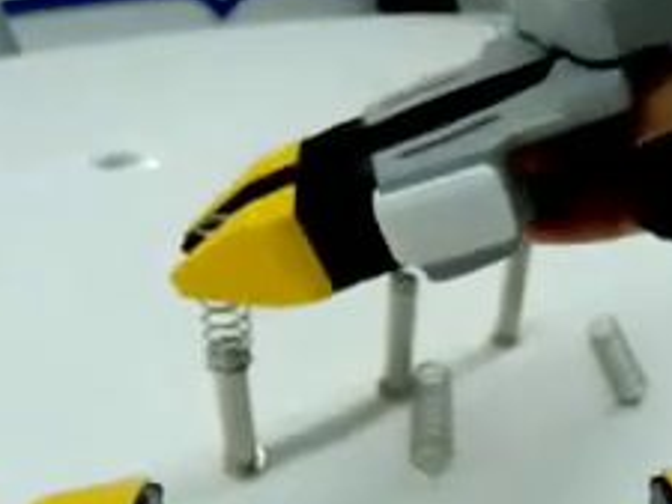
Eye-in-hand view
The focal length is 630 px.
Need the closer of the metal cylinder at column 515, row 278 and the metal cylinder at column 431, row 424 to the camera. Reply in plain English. In the comparison between the metal cylinder at column 515, row 278 and the metal cylinder at column 431, row 424, the closer to the camera is the metal cylinder at column 431, row 424.
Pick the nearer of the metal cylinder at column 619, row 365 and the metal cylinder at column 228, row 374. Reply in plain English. Of the two, the metal cylinder at column 619, row 365 and the metal cylinder at column 228, row 374, the one nearest the camera is the metal cylinder at column 228, row 374.
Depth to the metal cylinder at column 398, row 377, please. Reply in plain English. The distance from the camera to the metal cylinder at column 398, row 377 is 10.0 inches.
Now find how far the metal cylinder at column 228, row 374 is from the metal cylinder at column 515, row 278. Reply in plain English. The metal cylinder at column 515, row 278 and the metal cylinder at column 228, row 374 sit about 5.7 inches from each other.
